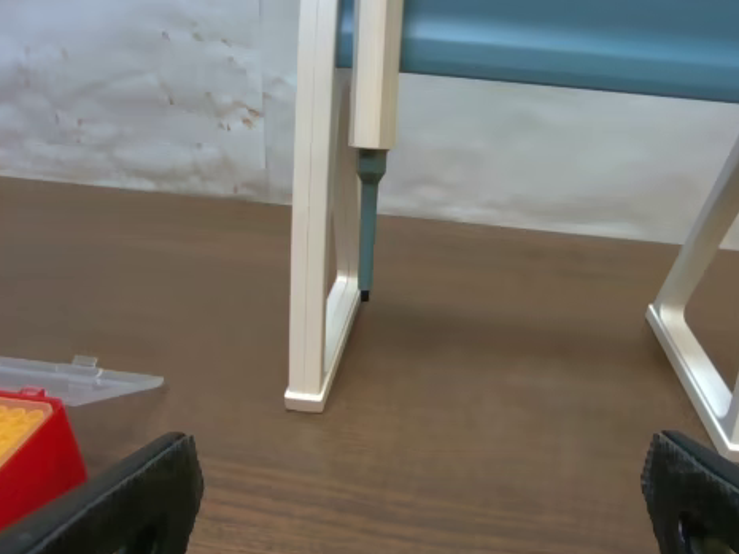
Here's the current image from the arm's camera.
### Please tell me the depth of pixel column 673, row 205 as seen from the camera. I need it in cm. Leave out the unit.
55.5

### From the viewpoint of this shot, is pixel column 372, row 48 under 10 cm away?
nope

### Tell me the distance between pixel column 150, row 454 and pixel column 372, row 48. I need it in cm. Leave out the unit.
22.6

